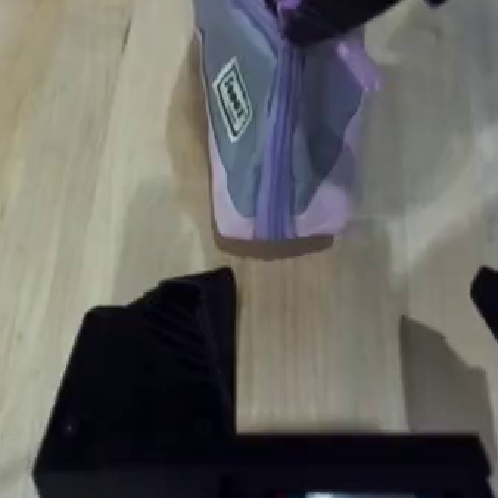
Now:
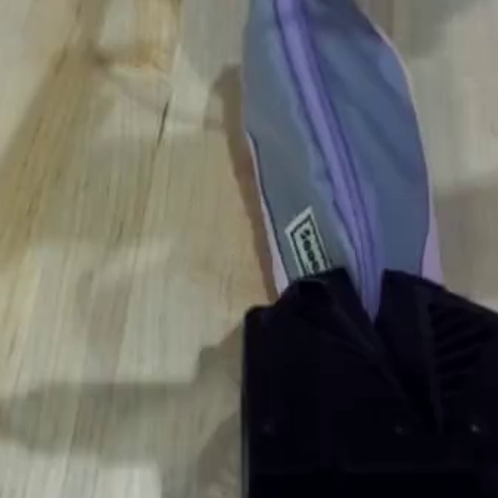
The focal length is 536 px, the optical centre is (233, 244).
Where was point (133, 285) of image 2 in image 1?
[101, 162]
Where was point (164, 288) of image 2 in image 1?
[127, 163]
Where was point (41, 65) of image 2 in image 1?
out of view
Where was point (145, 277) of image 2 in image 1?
[111, 156]
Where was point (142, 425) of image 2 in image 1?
[109, 268]
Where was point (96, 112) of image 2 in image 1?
[69, 32]
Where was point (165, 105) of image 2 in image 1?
[128, 23]
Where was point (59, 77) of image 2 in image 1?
[39, 7]
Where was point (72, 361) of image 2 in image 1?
[52, 227]
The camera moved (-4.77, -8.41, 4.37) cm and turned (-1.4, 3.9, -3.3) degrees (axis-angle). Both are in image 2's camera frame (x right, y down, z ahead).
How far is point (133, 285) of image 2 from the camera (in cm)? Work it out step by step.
Match in image 1: (101, 162)
Lens distortion: small
Corrected for the turn = (101, 162) rotated by (1.4, -3.9, 3.3) degrees = (66, 138)
Disparity in y = 138 - 285 = -147 px
Pixels from centre = 138 - 244 = -106 px
Depth = (focal length × move down - pixels from centre × move ahead) / disparity = (536 × (-8.41) - (-106) × 4.37) / (-147) = (-4507.76 - (-463.22)) / (-147) = -4044.54 / (-147) = 27.5 cm
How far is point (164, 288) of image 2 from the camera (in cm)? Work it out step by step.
Match in image 1: (127, 163)
Lens distortion: small
Corrected for the turn = (127, 163) rotated by (1.4, -3.9, 3.3) degrees = (93, 141)
Disparity in y = 141 - 288 = -147 px
Pixels from centre = 141 - 244 = -103 px
Depth = (focal length × move down - pixels from centre × move ahead) / disparity = (536 × (-8.41) - (-103) × 4.37) / (-147) = (-4507.76 - (-450.11)) / (-147) = -4057.65 / (-147) = 27.6 cm
